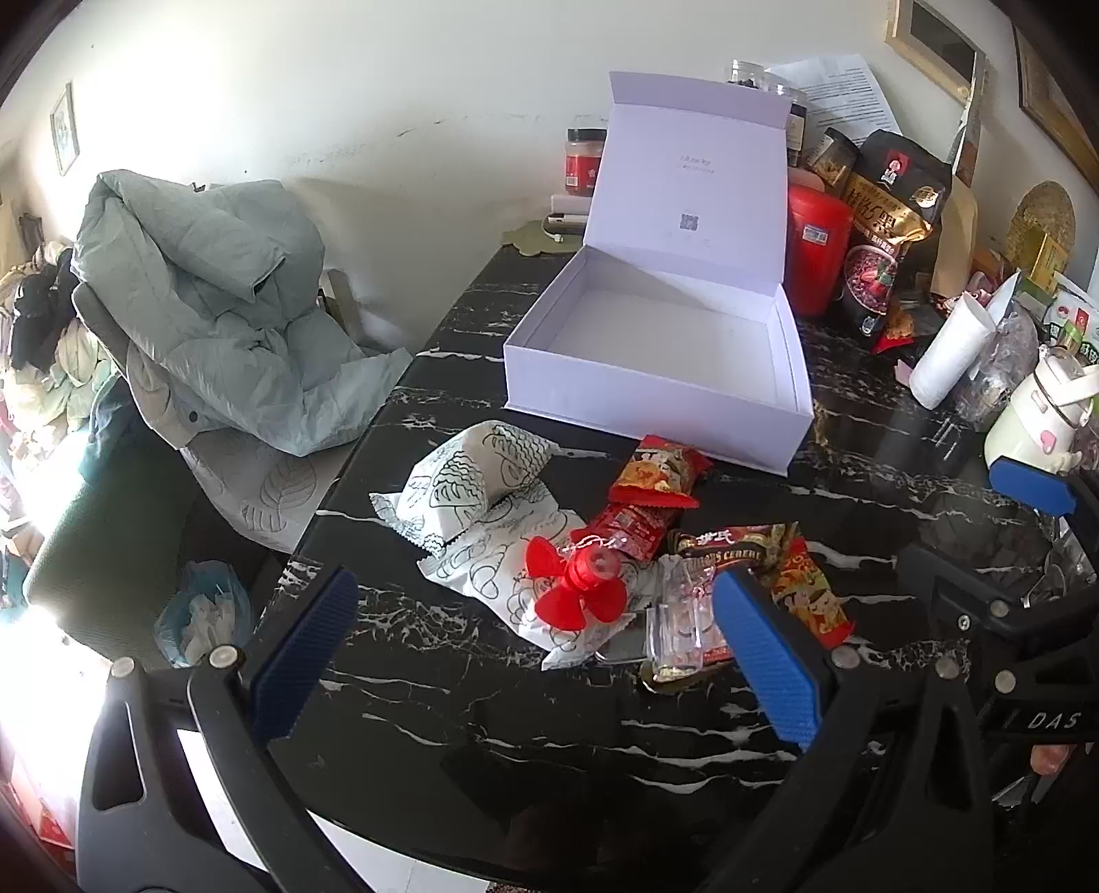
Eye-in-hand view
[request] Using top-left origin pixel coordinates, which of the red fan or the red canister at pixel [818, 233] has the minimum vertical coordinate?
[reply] the red canister
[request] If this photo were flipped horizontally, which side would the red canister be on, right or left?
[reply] left
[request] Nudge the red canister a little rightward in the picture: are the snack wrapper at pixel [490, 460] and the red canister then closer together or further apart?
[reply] further apart
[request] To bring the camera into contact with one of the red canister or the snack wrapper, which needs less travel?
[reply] the snack wrapper
